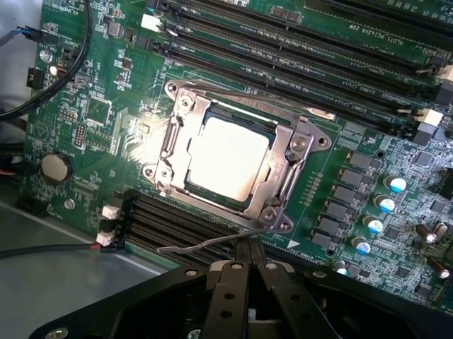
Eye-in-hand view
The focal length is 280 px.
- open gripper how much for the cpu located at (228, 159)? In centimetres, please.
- Roughly 4.3cm
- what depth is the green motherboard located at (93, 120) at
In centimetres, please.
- Roughly 18.3cm
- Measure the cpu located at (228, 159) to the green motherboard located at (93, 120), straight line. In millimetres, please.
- Roughly 95mm
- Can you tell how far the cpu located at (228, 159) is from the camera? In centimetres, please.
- Roughly 16.3cm
